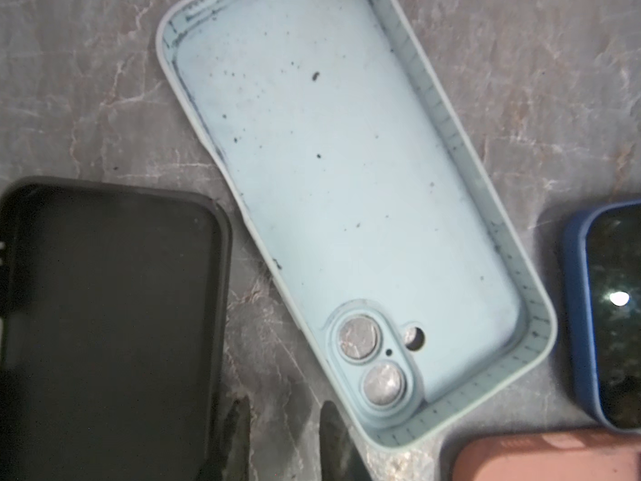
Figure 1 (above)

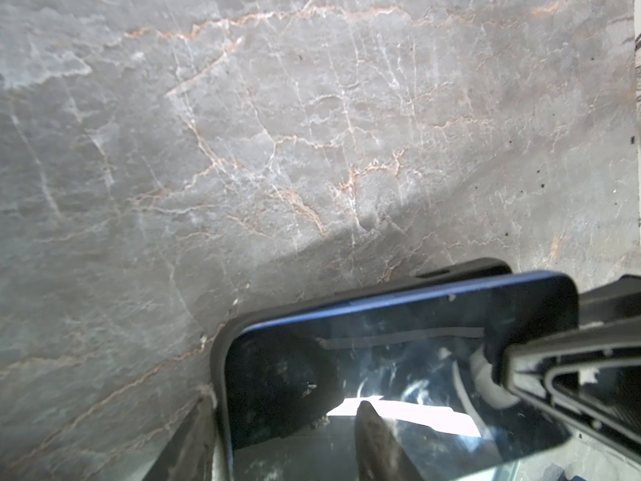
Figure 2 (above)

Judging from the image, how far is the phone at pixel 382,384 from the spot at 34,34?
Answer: 14.6 cm.
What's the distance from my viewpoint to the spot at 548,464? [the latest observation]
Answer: 26.1 cm.
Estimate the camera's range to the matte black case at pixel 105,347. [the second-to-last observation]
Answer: 9.6 cm.
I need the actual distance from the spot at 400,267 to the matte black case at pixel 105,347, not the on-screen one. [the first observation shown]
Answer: 10.5 cm.
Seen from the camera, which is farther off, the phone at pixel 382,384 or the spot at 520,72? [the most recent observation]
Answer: The spot at 520,72.
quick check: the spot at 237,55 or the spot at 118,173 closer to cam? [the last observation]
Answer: The spot at 118,173.
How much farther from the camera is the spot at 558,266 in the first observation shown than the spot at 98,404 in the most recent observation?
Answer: 3.9 cm.
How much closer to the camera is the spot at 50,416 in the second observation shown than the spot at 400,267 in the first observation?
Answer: 3.6 cm.
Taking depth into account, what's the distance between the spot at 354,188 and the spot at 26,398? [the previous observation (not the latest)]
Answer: 13.0 cm.
